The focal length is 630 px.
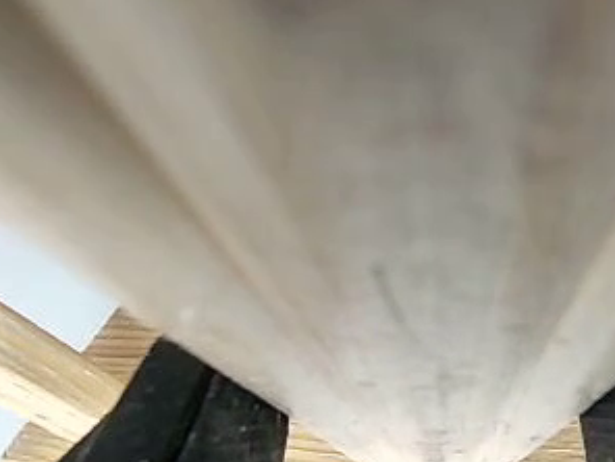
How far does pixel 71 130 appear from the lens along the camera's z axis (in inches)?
1.90

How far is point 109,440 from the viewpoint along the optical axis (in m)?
0.066

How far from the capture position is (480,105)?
0.041 meters

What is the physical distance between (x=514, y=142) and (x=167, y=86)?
0.94 inches

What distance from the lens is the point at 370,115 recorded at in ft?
0.140

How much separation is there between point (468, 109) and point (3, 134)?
33 millimetres

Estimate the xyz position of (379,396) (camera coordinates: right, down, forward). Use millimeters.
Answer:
(8, 18, 68)

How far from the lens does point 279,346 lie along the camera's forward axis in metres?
0.064

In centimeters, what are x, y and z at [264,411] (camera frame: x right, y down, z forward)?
(-0.5, 2.3, 8.1)

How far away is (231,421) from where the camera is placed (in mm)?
72

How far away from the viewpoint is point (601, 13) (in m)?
0.036

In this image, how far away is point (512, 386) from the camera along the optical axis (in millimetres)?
64

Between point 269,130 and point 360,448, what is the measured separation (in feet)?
0.177

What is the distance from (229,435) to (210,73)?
0.043m

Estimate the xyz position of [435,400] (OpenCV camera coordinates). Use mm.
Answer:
(14, 19, 67)

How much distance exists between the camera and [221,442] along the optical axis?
0.069 meters

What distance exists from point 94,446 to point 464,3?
0.179 ft
